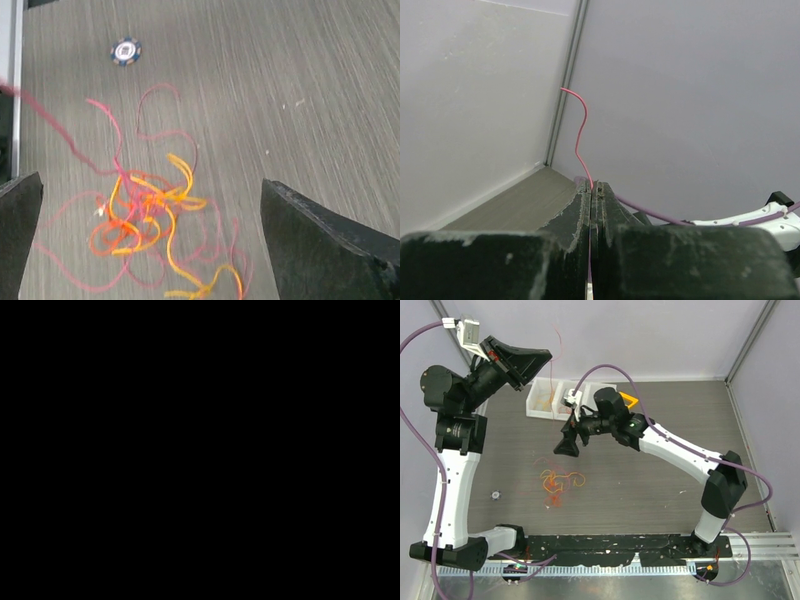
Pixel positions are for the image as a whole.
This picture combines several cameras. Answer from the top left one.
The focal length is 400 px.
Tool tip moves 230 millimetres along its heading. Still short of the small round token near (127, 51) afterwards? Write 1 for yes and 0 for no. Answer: 1
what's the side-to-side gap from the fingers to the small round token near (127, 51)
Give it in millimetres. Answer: Around 36 millimetres to the left.
